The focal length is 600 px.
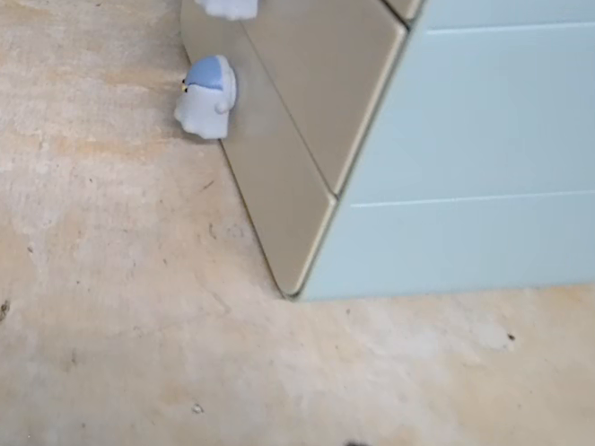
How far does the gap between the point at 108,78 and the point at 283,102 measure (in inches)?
4.76

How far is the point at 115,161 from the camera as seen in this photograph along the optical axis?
0.26 m

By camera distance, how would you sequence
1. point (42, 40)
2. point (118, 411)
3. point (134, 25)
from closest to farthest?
point (118, 411), point (42, 40), point (134, 25)

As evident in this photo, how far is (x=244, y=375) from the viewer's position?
0.703 ft

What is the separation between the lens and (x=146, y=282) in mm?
225

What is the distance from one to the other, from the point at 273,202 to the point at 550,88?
0.302 ft

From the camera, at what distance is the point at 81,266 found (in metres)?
0.22

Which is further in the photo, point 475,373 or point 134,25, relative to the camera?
point 134,25

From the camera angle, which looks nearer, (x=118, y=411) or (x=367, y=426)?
(x=118, y=411)

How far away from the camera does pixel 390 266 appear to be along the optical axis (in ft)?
0.76

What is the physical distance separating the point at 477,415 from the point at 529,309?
5.0 cm

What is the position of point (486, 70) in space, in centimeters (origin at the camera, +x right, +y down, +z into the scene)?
(4.1, -3.5, 16.9)

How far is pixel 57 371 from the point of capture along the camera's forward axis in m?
0.19

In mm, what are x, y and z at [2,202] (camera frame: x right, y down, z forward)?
(-118, -5, 229)

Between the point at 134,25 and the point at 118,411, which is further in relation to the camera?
the point at 134,25

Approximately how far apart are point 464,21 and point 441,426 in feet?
0.40

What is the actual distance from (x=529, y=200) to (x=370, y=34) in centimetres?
7.9

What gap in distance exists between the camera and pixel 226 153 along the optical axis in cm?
27.6

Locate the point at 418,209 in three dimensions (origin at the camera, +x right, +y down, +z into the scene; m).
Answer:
(0.032, -0.005, 0.209)

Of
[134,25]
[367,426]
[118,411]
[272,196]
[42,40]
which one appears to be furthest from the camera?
[134,25]

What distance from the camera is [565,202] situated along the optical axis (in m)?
0.23

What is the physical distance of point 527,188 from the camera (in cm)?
21.3

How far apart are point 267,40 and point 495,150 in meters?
0.08
